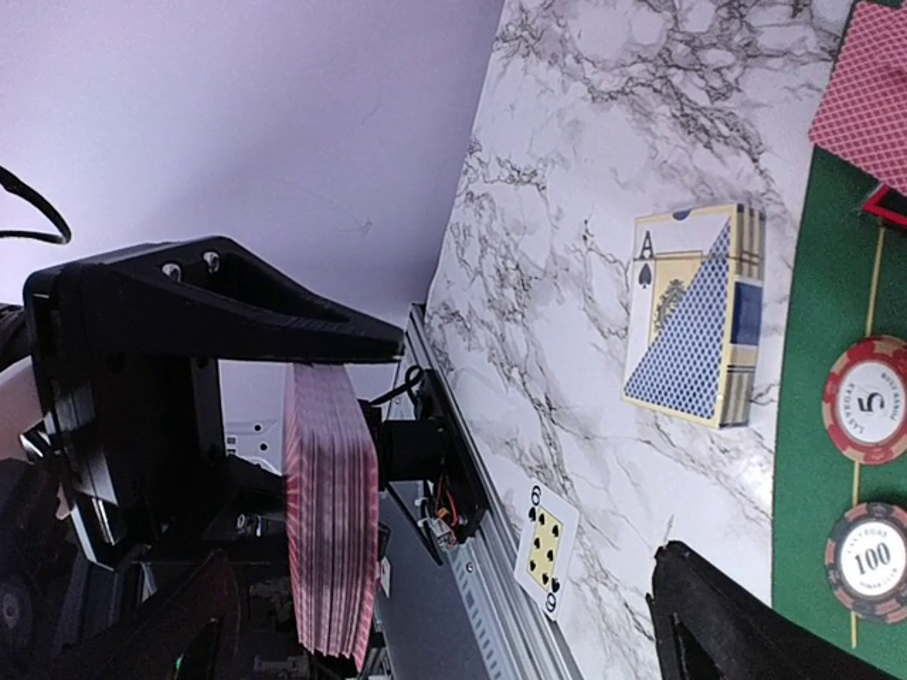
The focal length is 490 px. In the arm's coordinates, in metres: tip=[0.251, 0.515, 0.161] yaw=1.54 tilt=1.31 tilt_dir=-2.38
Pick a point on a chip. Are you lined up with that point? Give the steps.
Chip: at (865, 395)
Going straight down, the gripper lands at: (447, 583)
Offset right in the image ≈ 0.036 m
Offset up in the image ≈ 0.036 m
Image right, in the arm's axes = (cos(yaw), sin(yaw)) = (cos(1.54), sin(1.54)) = (0.031, 1.000)
Image up, in the arm's axes = (-sin(yaw), cos(yaw)) = (-1.000, 0.031)
Move = offset right × image right + offset up × image up = 0.036 × (0.031, 1.000) + 0.036 × (-1.000, 0.031) = (-0.035, 0.037) m
Goal = tip + move = (0.251, 0.515) + (-0.035, 0.037) = (0.216, 0.552) m
Length of the move = √((-0.035)² + 0.037²) = 0.051 m
Lined up (within 0.02 m)? 0.051 ≥ 0.02, so no
